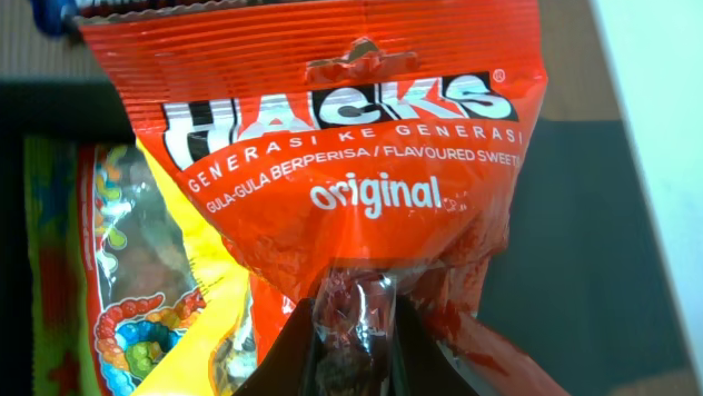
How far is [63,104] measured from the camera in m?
0.141

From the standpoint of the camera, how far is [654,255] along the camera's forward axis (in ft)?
0.964

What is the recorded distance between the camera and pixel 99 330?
159mm

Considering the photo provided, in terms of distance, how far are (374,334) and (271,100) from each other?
0.218ft

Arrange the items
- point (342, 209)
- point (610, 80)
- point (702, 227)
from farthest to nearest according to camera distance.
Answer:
point (610, 80) > point (702, 227) > point (342, 209)

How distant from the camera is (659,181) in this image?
0.305 m

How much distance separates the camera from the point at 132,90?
97mm

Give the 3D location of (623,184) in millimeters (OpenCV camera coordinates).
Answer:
(224, -11, 297)

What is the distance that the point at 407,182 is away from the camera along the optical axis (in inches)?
3.38

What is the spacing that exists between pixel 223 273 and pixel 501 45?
0.459ft

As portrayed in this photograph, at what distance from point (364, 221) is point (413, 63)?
0.162ft

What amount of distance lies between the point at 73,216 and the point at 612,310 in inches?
13.86

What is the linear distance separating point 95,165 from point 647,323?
0.387m

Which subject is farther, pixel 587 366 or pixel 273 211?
pixel 587 366

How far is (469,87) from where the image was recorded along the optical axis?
105mm

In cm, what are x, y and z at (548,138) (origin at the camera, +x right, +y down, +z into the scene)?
(15.5, -4.7, 28.2)

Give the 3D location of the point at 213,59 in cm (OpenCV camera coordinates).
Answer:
(-3.7, -3.7, 9.4)

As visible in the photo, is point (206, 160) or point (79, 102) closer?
point (206, 160)

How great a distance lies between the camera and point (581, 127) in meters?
0.294

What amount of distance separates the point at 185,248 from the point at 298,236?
0.104m

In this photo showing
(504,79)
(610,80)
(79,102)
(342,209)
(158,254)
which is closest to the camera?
(342,209)

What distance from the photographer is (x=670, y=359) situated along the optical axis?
28.0cm
